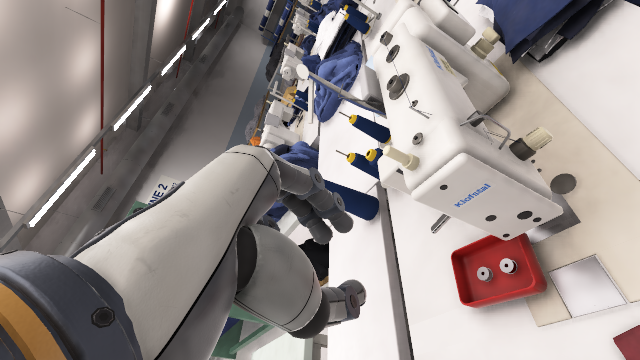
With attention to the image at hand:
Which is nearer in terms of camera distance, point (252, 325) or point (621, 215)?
point (621, 215)

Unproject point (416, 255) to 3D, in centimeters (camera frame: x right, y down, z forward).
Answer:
(20.4, 16.0, 61.1)

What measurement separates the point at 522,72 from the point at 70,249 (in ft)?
18.382

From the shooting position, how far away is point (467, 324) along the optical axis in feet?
1.505

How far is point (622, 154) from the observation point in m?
0.362

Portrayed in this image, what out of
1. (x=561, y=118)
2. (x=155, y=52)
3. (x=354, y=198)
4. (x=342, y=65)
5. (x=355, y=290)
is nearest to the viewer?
(x=355, y=290)

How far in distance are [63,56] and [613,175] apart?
4.981m

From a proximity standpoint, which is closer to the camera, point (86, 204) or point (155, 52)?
point (86, 204)

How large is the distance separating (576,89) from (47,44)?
181.16 inches

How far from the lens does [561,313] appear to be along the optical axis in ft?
1.168

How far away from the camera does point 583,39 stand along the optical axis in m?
0.461

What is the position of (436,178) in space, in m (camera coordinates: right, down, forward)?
(0.121, -0.002, 0.300)

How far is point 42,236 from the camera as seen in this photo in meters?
4.673

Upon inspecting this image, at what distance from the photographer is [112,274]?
0.218ft

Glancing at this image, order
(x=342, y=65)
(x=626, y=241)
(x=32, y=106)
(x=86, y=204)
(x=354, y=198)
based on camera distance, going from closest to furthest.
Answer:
(x=626, y=241) < (x=354, y=198) < (x=342, y=65) < (x=32, y=106) < (x=86, y=204)

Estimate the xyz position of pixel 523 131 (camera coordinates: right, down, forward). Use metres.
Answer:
(0.348, -0.083, 0.493)

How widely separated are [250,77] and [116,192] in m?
6.671

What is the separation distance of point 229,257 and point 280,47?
26.285 ft

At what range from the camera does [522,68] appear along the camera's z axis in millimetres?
543

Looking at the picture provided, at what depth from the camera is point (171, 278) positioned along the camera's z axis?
0.070m

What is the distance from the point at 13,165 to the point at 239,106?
20.124 ft

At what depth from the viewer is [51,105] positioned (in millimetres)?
3701
